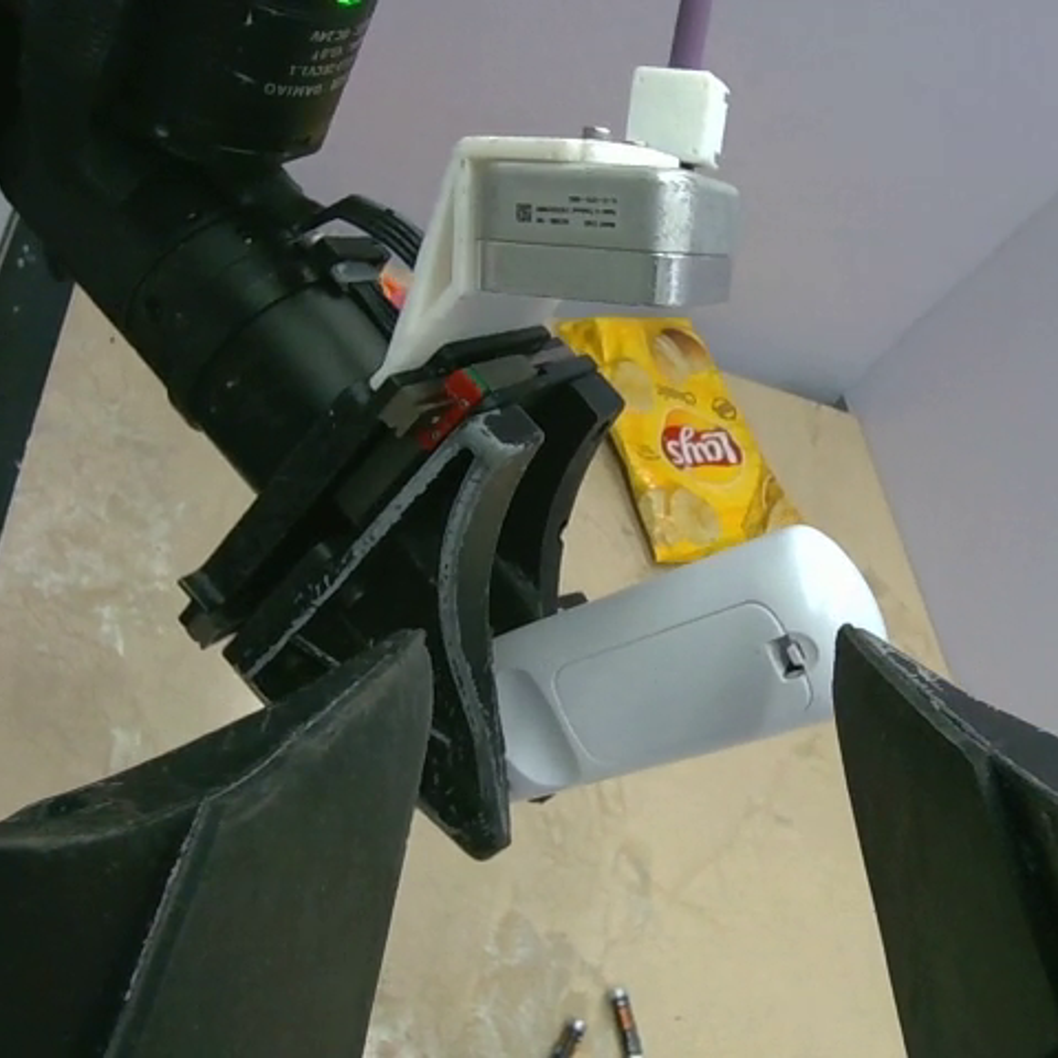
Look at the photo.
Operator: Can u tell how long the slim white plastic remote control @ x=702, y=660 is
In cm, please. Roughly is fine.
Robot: 10 cm
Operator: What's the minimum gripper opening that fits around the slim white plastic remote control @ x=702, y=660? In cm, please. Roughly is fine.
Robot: 4 cm
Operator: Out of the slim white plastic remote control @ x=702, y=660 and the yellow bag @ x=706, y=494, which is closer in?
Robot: The slim white plastic remote control
